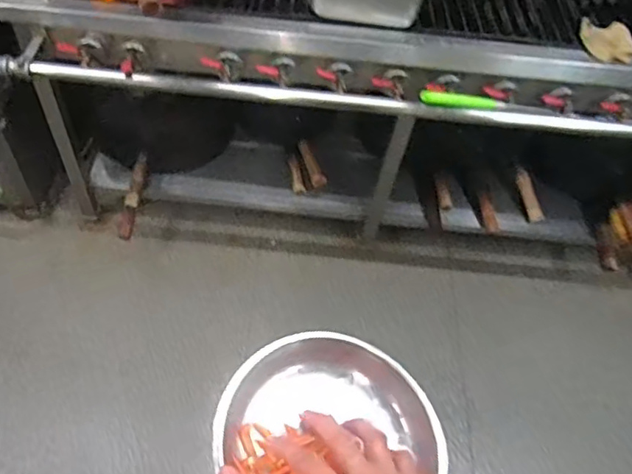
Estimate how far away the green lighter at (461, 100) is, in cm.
117.5
